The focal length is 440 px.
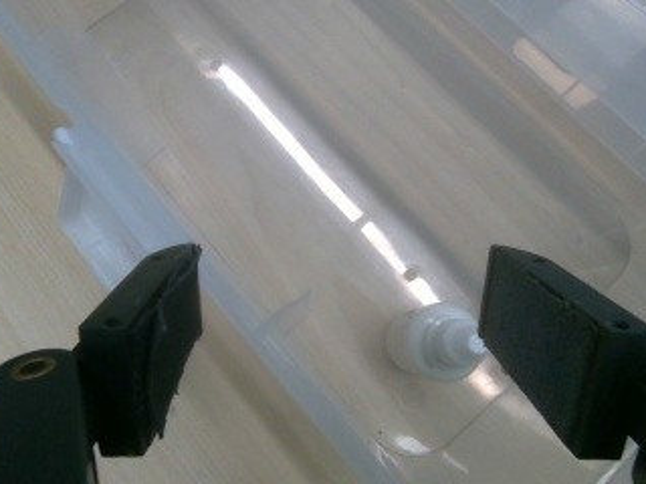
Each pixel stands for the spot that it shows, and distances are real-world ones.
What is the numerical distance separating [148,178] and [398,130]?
0.141m

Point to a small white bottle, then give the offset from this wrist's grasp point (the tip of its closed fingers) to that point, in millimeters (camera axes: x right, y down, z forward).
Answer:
[433, 341], offset (50, 41, 101)

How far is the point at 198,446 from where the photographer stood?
21.0 centimetres

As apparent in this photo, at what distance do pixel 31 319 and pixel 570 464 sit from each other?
27.8cm

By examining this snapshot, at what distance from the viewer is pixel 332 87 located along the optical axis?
25.1 cm

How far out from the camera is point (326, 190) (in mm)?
239

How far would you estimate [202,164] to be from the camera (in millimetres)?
240

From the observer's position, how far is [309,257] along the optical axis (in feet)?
0.757

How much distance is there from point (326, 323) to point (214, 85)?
0.149 metres

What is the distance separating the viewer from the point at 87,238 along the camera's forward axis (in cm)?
17.5

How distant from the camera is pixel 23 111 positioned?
244mm

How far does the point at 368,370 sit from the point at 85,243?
14.3cm

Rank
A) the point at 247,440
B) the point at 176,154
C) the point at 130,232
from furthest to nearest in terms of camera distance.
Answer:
the point at 176,154 → the point at 247,440 → the point at 130,232

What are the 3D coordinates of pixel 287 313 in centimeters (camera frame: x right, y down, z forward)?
(-1.8, 3.7, 22.5)

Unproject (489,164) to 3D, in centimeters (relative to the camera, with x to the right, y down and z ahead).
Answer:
(9.1, -4.2, 24.4)

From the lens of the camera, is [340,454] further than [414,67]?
No

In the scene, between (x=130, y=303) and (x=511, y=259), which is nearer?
(x=130, y=303)

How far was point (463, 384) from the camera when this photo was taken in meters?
0.220
